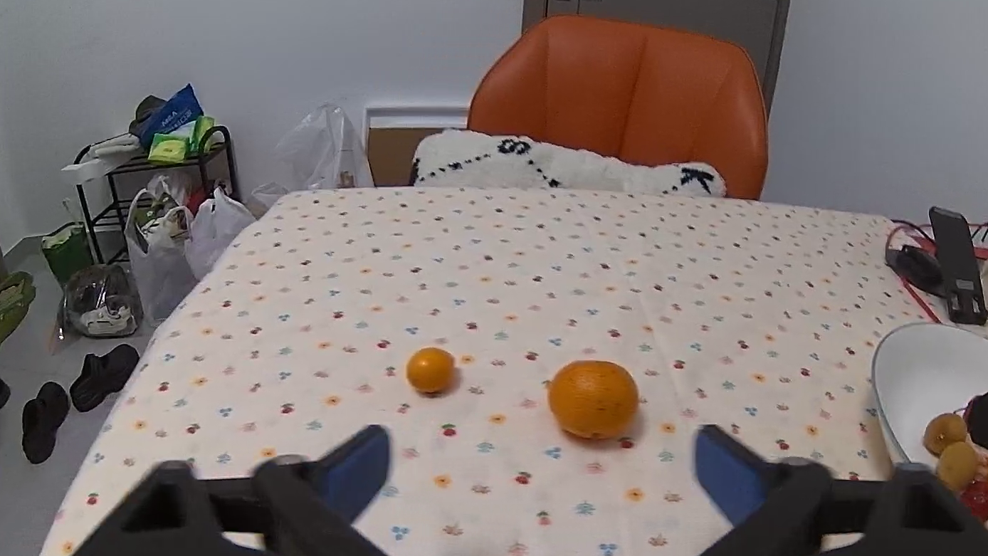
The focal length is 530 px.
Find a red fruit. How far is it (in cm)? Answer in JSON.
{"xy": [979, 498], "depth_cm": 20.0}
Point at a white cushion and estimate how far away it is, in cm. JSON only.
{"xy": [565, 166], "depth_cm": 76.0}
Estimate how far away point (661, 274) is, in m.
0.403
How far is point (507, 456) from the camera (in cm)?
24.8
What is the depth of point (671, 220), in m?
0.491
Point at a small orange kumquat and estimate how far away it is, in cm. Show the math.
Position in the image: (431, 371)
Endpoints: (406, 371), (455, 371)
Apparent span = 455 - 406 = 49 px
Actual span ≈ 2.6 cm
Depth = focal length · actual span / apparent span = 530 · 2.6 / 49 = 28.1 cm
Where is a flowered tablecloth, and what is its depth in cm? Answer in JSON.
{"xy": [522, 273], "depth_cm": 38.7}
